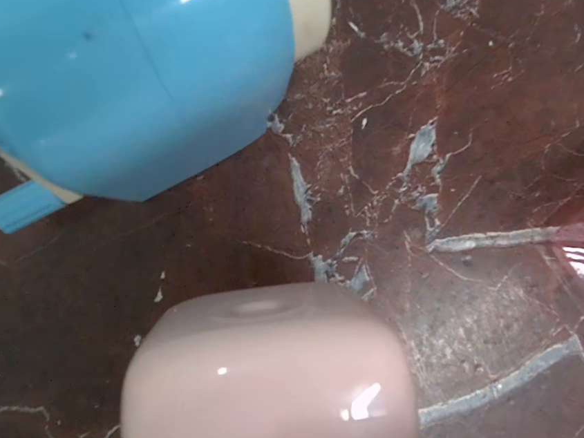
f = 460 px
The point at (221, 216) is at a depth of 5.9 in.
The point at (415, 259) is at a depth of 6.1 in.
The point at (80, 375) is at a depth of 5.8 in.
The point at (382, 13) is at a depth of 6.0 in.
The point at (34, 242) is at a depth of 5.6 in.
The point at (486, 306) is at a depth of 6.2 in.
